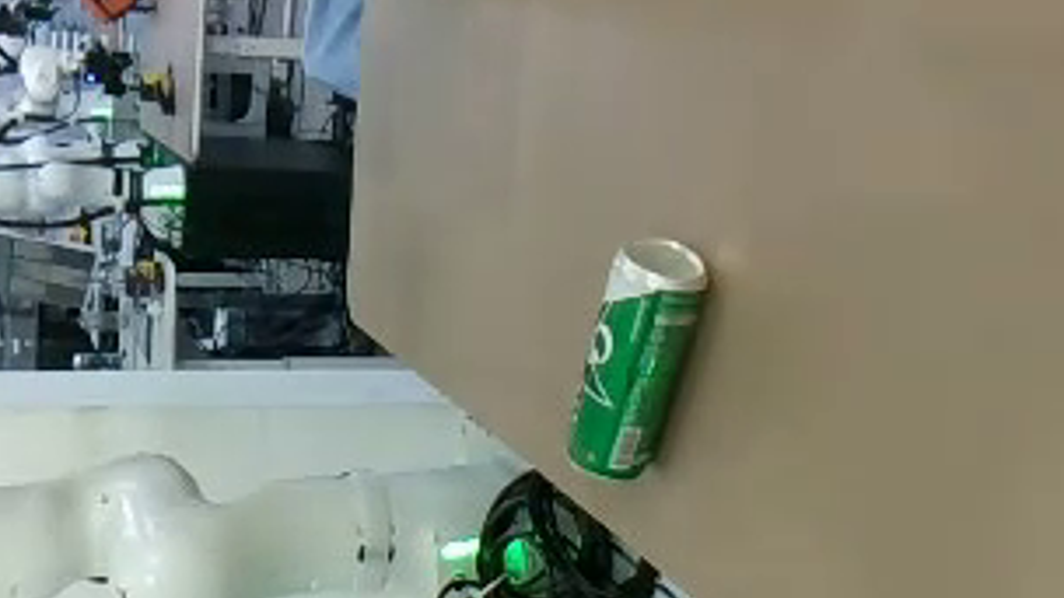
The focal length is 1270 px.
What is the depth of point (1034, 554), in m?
0.450
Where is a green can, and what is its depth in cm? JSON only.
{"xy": [652, 305], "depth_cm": 66.2}
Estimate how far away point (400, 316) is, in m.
1.165
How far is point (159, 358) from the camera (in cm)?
289.2
